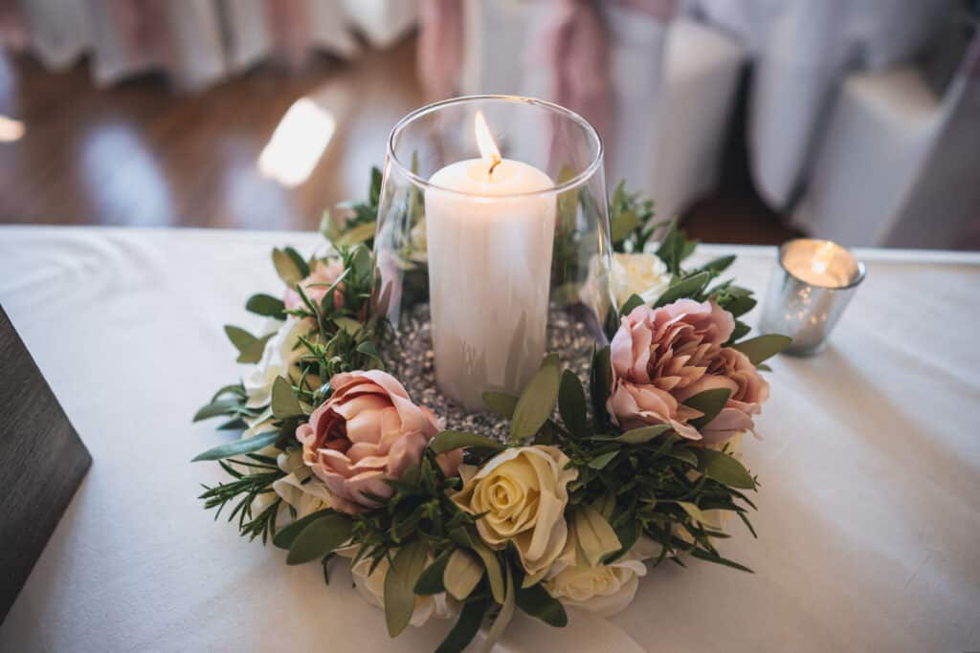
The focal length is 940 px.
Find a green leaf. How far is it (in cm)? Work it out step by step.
Pixel: (403, 585)
Opposite edges: (391, 637), (416, 539)
Apparent size = sqrt((416 - 391)^2 + (637 - 539)^2) = 101 px
True size ≈ 5.1 cm
Distance from the camera = focal length * true size / apparent size = 940 * 5.1 / 101 = 47.5 cm
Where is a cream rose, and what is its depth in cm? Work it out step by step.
Pixel: (522, 502)
Opposite edges: (501, 451), (545, 569)
Apparent size = sqrt((545 - 501)^2 + (569 - 451)^2) = 126 px
True size ≈ 6.4 cm
Distance from the camera = focal length * true size / apparent size = 940 * 6.4 / 126 = 47.7 cm
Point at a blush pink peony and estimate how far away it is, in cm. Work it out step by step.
Pixel: (367, 439)
Opposite edges: (314, 472), (425, 407)
Apparent size = sqrt((425 - 314)^2 + (472 - 407)^2) = 129 px
True size ≈ 6.6 cm
Distance from the camera = focal length * true size / apparent size = 940 * 6.6 / 129 = 48.1 cm
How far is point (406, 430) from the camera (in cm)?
48.2
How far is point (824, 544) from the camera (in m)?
0.563
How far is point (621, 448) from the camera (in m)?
0.502
